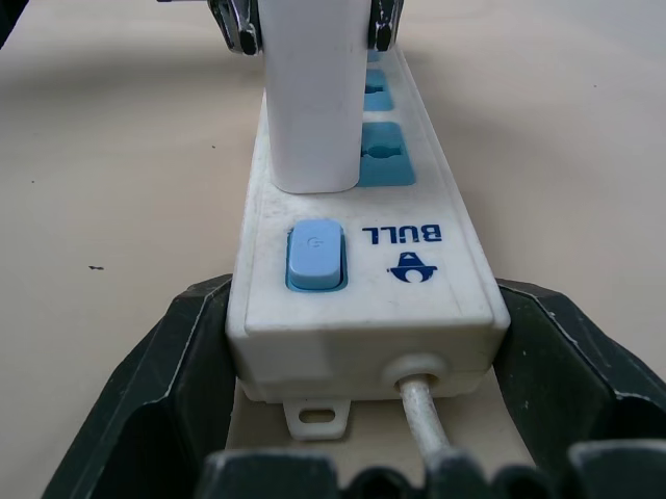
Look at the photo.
What's the 3D distance the spot at column 283, row 242 to the power strip at column 360, row 265? Round it.
Answer:
0.02 m
What's the 3D distance the spot at column 202, row 299 to the spot at column 373, row 317? Round it.
Answer:
0.03 m
What's the 3D distance the spot at column 288, row 111 to the switch at column 313, row 255? Round it.
Answer:
0.03 m
What's the 3D distance the spot at column 369, row 386 to the spot at column 274, row 215? Round it.
Answer:
0.04 m
How far into the scene is the spot at column 449, row 256, counting from the camera? Round it.
Answer:
0.09 m
What's the range from the camera to the power strip at column 360, row 265? Round it.
Answer:
0.08 m
